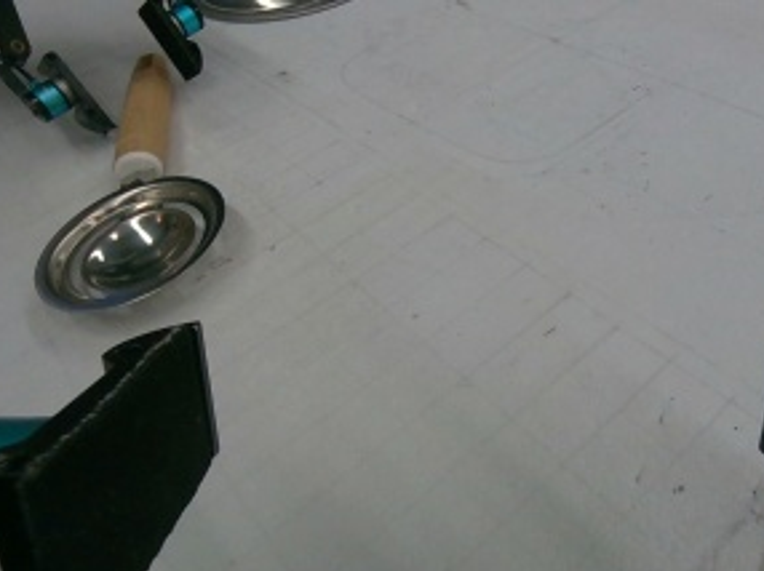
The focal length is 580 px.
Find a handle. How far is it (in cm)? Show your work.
Location: (142, 134)
Opposite edges: (124, 117), (169, 121)
Size in pixels = √((169 - 124)² + (121 - 117)²) = 45 px
Real size ≈ 2.0 cm
Distance from the camera = focal length × real size / size in pixels = 580 × 2.0 / 45 = 25.8 cm
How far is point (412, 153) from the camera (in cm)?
25.4
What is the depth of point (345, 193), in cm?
24.2
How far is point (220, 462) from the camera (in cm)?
16.8
